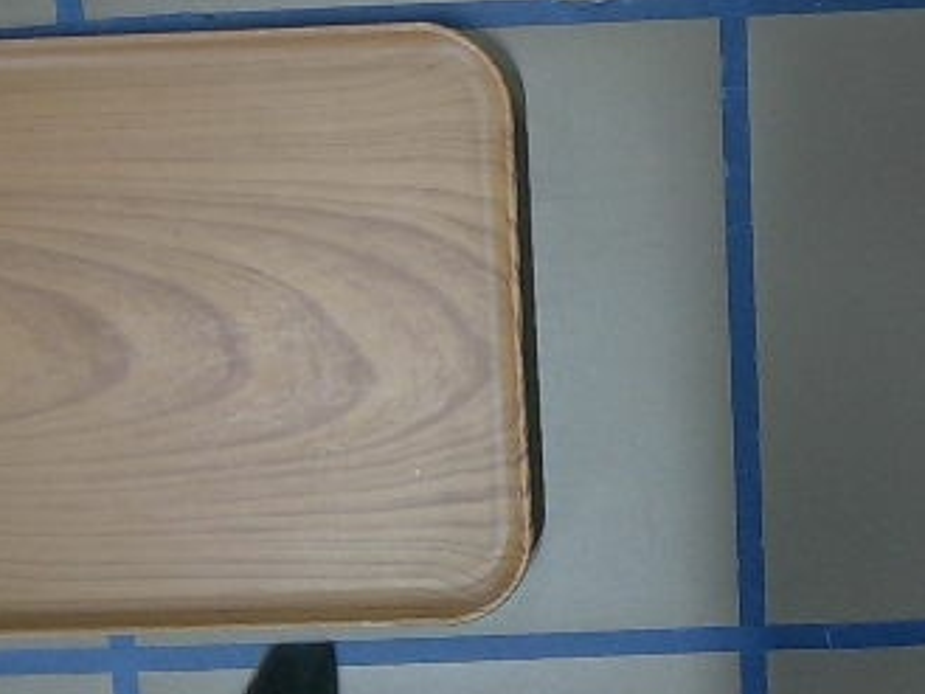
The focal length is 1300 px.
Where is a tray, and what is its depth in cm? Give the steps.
Location: (122, 332)
Edges: (107, 37), (129, 626)
Span in the image = √((129 - 107)² + (626 - 37)²) = 589 px
Real span ≈ 22.6 cm
Depth = focal length × real span / span in the image = 1300 × 22.6 / 589 = 49.9 cm
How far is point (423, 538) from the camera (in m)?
0.496
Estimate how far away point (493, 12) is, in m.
0.478
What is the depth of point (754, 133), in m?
0.481
